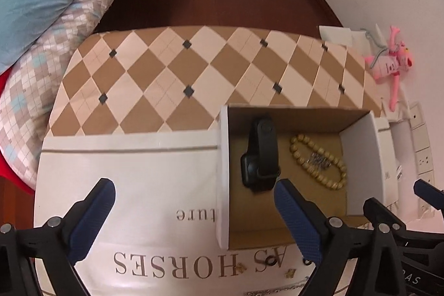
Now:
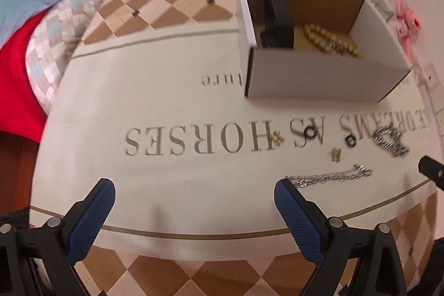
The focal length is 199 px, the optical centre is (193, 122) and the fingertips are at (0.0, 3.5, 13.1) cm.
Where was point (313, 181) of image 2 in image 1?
[265, 293]
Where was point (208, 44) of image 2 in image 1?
[184, 167]
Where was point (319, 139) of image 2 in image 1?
[278, 264]
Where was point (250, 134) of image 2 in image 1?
[218, 265]
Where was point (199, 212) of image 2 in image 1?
out of view
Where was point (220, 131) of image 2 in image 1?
[193, 263]
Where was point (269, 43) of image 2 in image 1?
[248, 170]
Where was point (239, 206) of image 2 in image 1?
out of view
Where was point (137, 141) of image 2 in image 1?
[124, 263]
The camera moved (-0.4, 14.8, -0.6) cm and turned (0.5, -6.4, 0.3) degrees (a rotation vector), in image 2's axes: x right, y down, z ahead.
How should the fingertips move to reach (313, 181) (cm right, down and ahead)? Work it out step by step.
Same point in image 1: (265, 293)
Lens distortion: too large to triangulate
Depth by eye ~ 15.0 cm
Right of the camera ~ 10.8 cm
Down from the camera ~ 5.3 cm
Offset = (right, down, depth) - fingertips = (10.8, 5.3, 15.0) - (0.0, 3.5, 13.1) = (10.8, 1.8, 1.9) cm
Between the fingers? no
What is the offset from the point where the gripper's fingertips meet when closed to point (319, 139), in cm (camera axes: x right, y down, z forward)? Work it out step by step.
Same point in image 1: (278, 264)
Lens distortion: too large to triangulate
Depth by eye ~ 16.4 cm
Right of the camera ~ 12.2 cm
Down from the camera ~ 1.6 cm
Offset = (right, down, depth) - fingertips = (12.2, 1.6, 16.4) - (0.0, 3.5, 13.1) = (12.2, -1.9, 3.3) cm
Between the fingers? no
